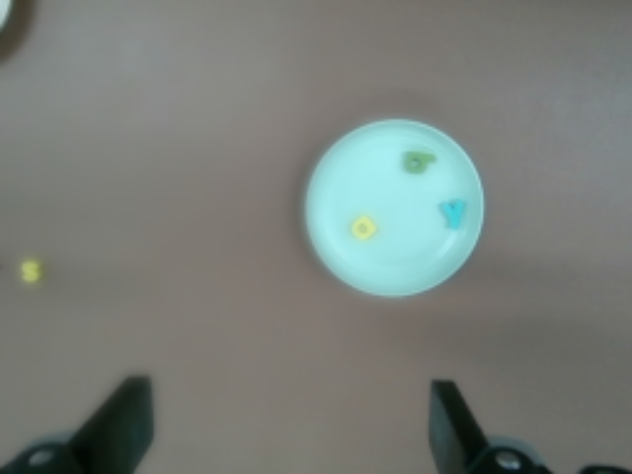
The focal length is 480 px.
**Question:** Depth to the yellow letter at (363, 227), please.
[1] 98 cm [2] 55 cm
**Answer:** 2

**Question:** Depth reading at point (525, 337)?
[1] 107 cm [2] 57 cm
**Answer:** 2

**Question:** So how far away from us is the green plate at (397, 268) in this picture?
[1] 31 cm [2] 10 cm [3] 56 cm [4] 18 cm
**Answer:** 3

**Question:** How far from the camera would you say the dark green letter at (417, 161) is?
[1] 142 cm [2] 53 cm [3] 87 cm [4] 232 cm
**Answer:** 2

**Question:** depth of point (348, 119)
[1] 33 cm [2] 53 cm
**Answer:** 2

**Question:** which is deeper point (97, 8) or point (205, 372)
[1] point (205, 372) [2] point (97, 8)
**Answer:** 1

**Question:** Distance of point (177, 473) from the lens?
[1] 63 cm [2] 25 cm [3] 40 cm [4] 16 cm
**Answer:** 1

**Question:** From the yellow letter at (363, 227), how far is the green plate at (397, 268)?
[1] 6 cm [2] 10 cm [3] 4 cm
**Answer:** 1

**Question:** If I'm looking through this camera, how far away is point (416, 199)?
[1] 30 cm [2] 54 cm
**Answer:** 2

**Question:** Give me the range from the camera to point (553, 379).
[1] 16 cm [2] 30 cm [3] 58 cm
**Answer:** 3

